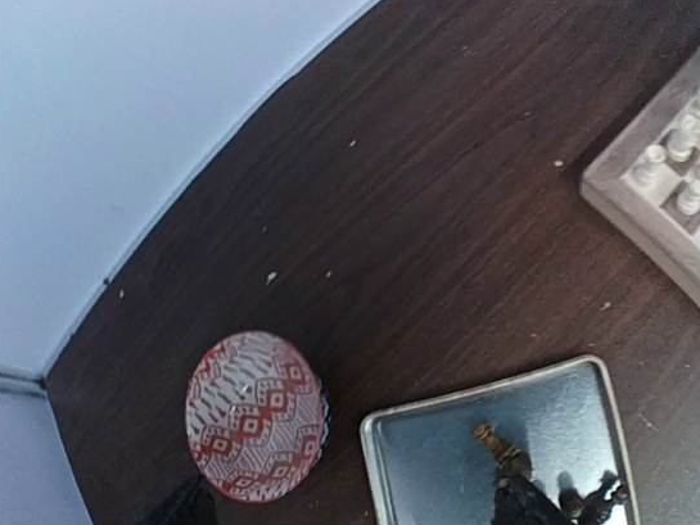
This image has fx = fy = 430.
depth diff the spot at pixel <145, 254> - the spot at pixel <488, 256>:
156 mm.
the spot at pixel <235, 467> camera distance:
287 mm.
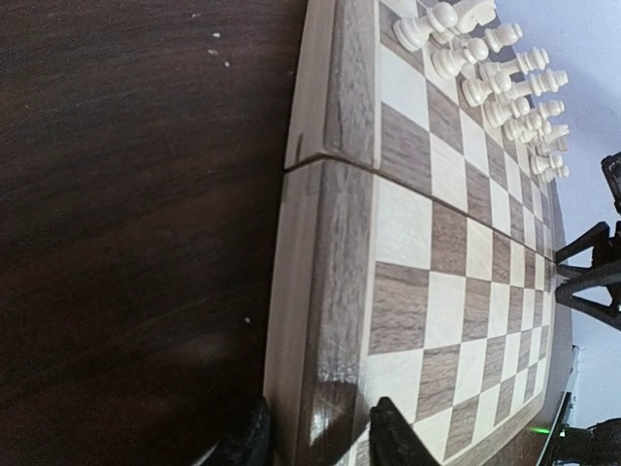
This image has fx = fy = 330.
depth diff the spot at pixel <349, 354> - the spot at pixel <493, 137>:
-86 mm.
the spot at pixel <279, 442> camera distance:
79 mm.
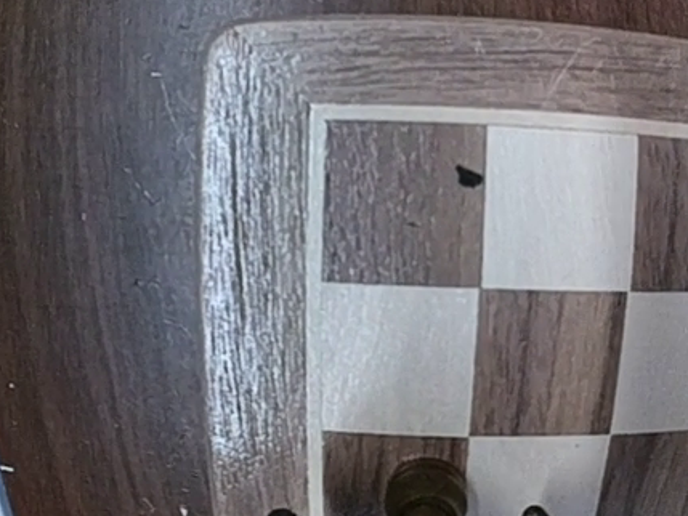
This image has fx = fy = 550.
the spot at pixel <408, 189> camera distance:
99 mm.
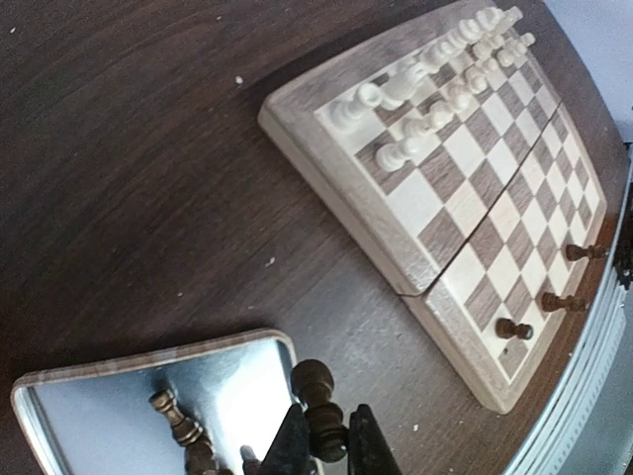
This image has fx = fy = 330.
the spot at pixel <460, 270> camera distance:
202 mm.
